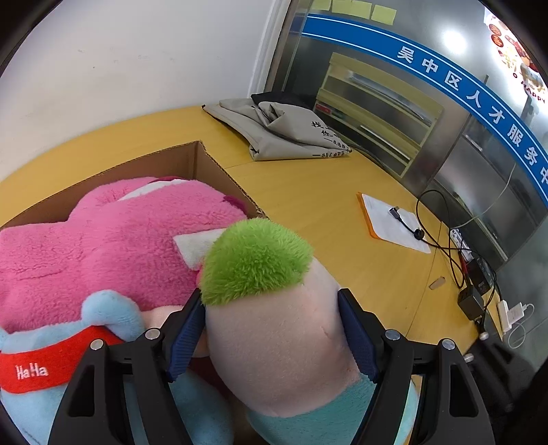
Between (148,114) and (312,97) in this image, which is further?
(312,97)

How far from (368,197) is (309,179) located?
0.132 metres

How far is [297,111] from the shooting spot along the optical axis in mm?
543

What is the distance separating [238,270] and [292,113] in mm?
567

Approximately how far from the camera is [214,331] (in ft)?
0.290

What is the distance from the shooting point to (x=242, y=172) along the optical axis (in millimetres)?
368

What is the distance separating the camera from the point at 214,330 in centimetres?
8.9

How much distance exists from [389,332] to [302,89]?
2.851ft

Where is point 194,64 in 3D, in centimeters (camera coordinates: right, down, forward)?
(-24.0, -53.0, 45.4)

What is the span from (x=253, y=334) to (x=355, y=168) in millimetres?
543

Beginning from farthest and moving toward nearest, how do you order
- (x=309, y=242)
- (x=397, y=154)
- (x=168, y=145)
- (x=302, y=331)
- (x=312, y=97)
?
1. (x=312, y=97)
2. (x=397, y=154)
3. (x=168, y=145)
4. (x=309, y=242)
5. (x=302, y=331)

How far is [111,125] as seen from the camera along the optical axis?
406 mm

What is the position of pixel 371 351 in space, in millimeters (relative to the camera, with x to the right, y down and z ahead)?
(37, 43, 63)

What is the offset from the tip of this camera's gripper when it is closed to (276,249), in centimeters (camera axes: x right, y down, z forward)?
(0.2, -2.9, -4.0)

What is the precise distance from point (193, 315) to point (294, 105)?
2.168ft

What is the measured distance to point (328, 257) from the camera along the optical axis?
28.7cm

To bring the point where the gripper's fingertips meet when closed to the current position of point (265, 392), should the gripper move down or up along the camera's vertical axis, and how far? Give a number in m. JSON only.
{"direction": "down", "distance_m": 0.037}

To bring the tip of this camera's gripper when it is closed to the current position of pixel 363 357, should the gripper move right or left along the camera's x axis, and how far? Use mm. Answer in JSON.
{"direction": "right", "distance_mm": 37}

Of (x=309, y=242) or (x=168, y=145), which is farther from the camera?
(x=168, y=145)

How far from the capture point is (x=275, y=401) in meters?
0.076

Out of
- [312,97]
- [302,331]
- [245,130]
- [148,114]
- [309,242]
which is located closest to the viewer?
[302,331]

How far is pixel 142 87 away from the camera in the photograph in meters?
0.405

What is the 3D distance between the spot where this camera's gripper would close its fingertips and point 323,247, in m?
0.183

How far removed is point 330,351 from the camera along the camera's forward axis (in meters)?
0.082

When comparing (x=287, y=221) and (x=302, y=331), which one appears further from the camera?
(x=287, y=221)

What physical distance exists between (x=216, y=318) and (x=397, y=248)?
364 mm

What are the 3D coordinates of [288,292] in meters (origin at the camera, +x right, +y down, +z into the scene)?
(0.007, 0.024, 0.087)
